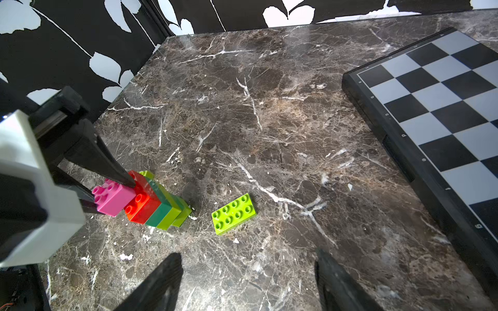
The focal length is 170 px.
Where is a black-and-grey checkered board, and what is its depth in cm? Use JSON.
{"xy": [444, 108], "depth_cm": 19.6}
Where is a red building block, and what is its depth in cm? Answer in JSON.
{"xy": [151, 207], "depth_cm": 21.0}
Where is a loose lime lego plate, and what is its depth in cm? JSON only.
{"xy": [234, 213], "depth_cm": 25.1}
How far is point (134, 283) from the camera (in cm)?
26.8
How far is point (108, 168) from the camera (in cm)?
17.5
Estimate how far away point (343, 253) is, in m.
0.195
